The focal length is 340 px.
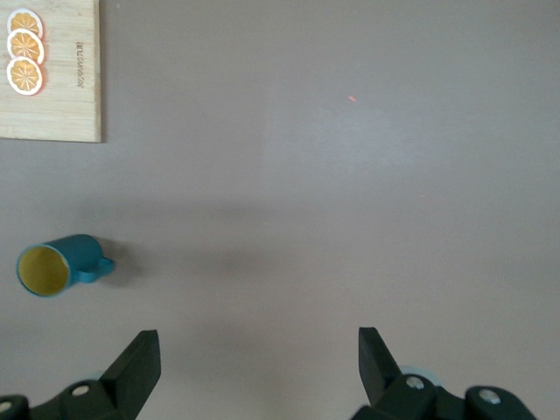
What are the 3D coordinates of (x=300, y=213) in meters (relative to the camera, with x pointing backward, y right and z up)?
(-0.565, 0.031, -0.003)

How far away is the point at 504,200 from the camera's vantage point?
1.793ft

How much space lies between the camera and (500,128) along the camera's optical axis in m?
0.532

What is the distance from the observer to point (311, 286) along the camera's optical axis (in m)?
0.581

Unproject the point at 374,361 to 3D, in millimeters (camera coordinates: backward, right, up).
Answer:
(-123, 33, -55)

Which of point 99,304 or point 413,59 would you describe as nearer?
point 413,59

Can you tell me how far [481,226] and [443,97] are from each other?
21.8 centimetres

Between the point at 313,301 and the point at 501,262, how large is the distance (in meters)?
0.321

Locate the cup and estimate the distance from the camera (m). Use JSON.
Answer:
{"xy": [57, 265], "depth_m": 0.565}

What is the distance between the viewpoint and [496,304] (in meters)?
0.571

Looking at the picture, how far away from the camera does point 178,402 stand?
0.622 m

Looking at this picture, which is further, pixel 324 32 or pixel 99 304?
pixel 99 304

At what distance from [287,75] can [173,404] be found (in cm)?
61.8

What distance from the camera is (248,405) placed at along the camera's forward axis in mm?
617

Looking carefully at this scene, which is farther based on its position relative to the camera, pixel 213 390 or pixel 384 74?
pixel 213 390

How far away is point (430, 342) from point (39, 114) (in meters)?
0.758

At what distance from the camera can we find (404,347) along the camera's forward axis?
0.588 metres

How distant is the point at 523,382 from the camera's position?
587 millimetres
